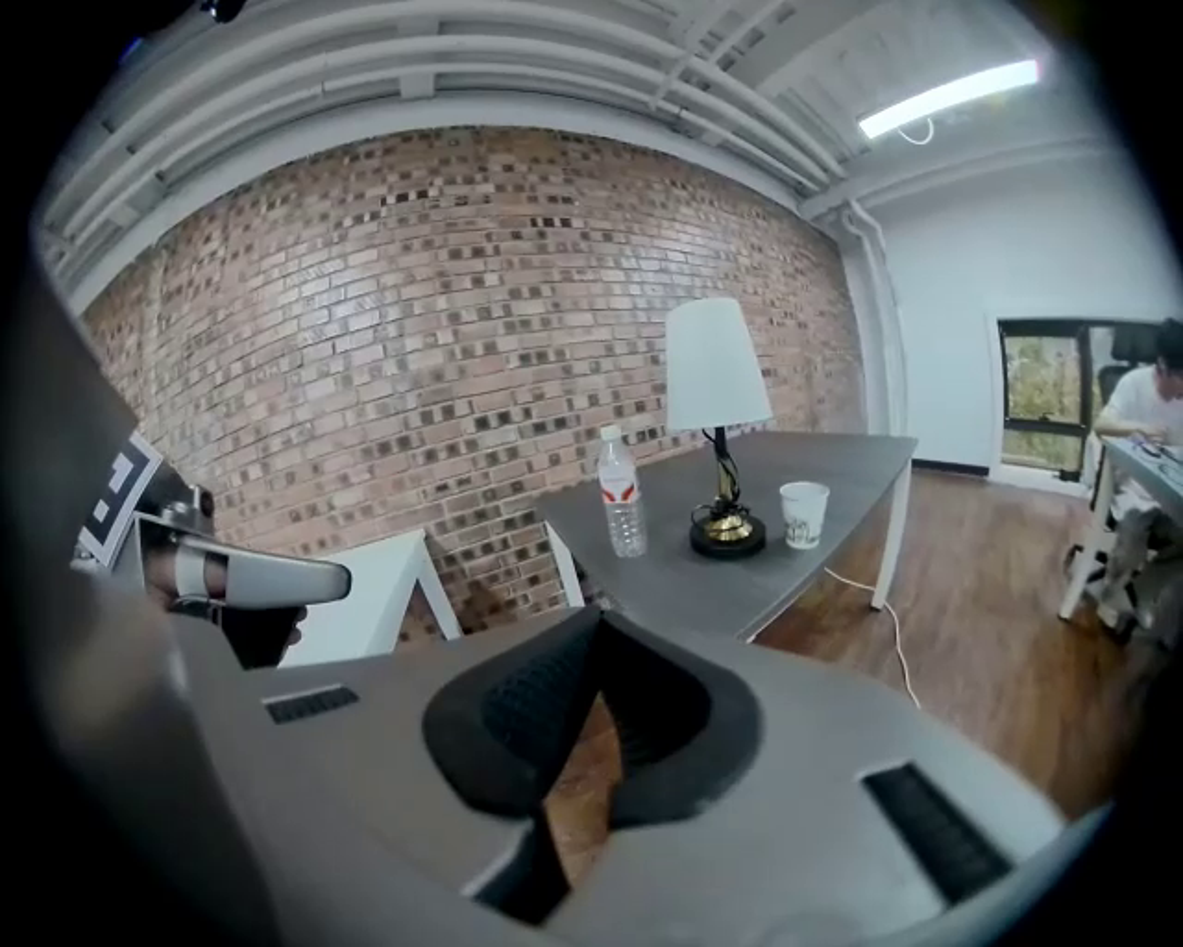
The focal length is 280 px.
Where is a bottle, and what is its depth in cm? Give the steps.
Location: (618, 472)
Edge pixels: (609, 425), (631, 555)
Apparent size = sqrt((631 - 609)^2 + (555 - 425)^2) = 132 px
True size: about 22.4 cm
Depth = focal length * true size / apparent size = 280 * 22.4 / 132 = 47.5 cm
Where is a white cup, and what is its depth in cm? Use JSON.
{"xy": [803, 502], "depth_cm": 34.9}
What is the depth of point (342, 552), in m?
0.714
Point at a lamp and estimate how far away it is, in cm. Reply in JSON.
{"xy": [712, 370], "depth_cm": 33.8}
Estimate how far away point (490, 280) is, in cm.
81.1
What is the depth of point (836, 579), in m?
1.097
